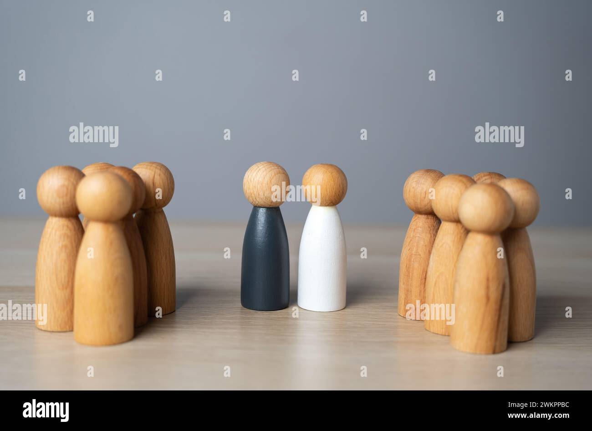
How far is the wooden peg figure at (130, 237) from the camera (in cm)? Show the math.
Opposite edges: (121, 166), (145, 324)
Real size ≈ 6.4 cm
Size in the image = √((145 − 121)² + (324 − 166)²) = 160 px
Focal length ≈ 690 px
Depth = focal length × real size / size in the image = 690 × 6.4 / 160 = 27.6 cm
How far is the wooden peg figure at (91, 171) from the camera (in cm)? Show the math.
Opposite edges: (112, 165), (84, 228)
Real size ≈ 2.9 cm
Size in the image = √((112 − 84)² + (228 − 165)²) = 69 px
Depth = focal length × real size / size in the image = 690 × 2.9 / 69 = 29.0 cm
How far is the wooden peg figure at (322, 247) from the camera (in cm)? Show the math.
Opposite edges: (323, 163), (322, 312)
Real size ≈ 6.5 cm
Size in the image = √((323 − 322)² + (312 − 163)²) = 149 px
Depth = focal length × real size / size in the image = 690 × 6.5 / 149 = 30.1 cm
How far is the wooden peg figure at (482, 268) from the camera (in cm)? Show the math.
Opposite edges: (487, 183), (477, 354)
Real size ≈ 6.3 cm
Size in the image = √((487 − 477)² + (354 − 183)²) = 171 px
Depth = focal length × real size / size in the image = 690 × 6.3 / 171 = 25.4 cm
